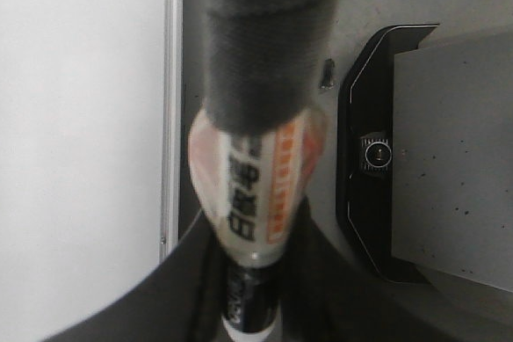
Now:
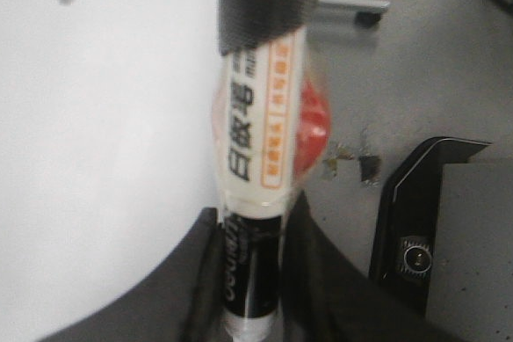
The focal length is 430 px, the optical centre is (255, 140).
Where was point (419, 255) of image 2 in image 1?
[379, 150]
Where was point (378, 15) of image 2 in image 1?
out of view
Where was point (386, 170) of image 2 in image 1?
[341, 71]
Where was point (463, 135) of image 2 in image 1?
[413, 21]
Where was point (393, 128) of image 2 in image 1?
[343, 26]
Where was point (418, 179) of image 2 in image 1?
[371, 75]
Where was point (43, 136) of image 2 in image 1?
out of view
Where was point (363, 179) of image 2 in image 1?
[319, 86]
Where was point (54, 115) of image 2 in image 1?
out of view
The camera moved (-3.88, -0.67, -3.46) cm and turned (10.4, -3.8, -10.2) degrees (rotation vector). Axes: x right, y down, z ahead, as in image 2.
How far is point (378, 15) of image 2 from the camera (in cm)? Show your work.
Same point in image 1: out of view, so can't triangulate
Depth ≈ 107.9 cm
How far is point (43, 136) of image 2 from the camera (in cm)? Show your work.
Same point in image 1: out of view, so can't triangulate
Depth ≈ 26.8 cm
